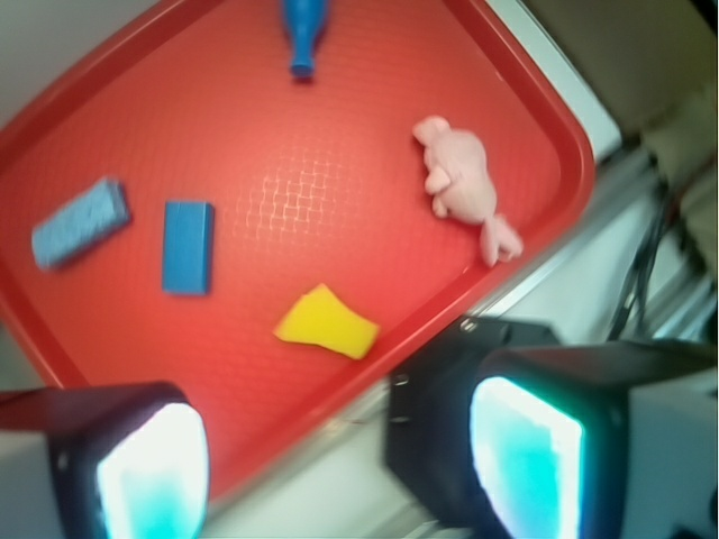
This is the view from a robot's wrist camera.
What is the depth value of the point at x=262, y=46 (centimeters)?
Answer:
I'd say 25.8 cm.
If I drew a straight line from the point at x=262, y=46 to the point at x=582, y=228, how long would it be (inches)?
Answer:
I'd say 10.5 in.
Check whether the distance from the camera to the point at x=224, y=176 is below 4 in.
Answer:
no
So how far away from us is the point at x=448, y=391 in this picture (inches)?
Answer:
Looks like 9.3 in.
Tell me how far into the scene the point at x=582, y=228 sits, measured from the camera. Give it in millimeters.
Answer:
Depth: 262 mm.
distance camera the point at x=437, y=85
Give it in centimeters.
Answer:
26.3 cm.
